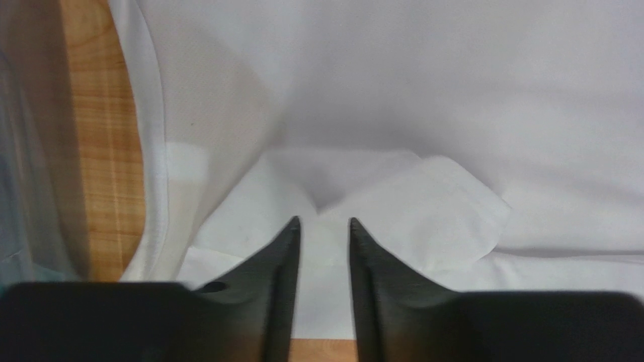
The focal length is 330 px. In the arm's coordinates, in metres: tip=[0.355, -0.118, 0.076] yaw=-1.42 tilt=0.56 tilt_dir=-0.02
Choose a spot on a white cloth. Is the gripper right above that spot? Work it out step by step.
White cloth: at (495, 83)
Spot straight below the gripper: (314, 181)
Offset right in the picture ≈ 0.111 m
Offset up in the picture ≈ 0.062 m
Picture right, in the arm's axes = (cos(yaw), sin(yaw)) = (cos(-1.42), sin(-1.42)) = (0.150, -0.989)
Picture up, in the arm's axes = (-sin(yaw), cos(yaw)) = (0.989, 0.150)
Move = offset right · picture right + offset up · picture up = 0.111 · (0.150, -0.989) + 0.062 · (0.989, 0.150) = (0.078, -0.100) m
Goal = tip + move = (0.355, -0.118) + (0.078, -0.100) = (0.433, -0.218) m
Length of the move = √(0.078² + (-0.100)²) = 0.127 m
Lined up (within 0.02 m)? 0.127 ≥ 0.02, so no
